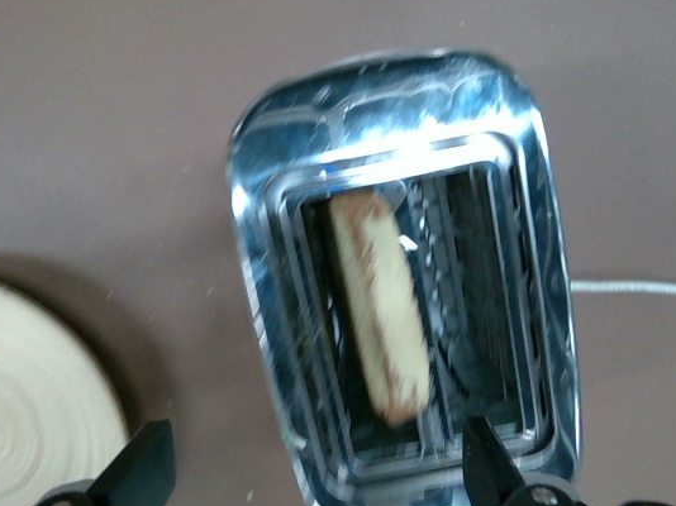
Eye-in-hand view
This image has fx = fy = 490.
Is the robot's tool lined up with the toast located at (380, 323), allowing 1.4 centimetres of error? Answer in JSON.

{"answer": false}

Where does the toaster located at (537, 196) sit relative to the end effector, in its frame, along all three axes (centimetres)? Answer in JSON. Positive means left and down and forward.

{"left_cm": -9.8, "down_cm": -7.6, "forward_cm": 7.2}

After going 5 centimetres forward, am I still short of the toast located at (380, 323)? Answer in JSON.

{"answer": false}

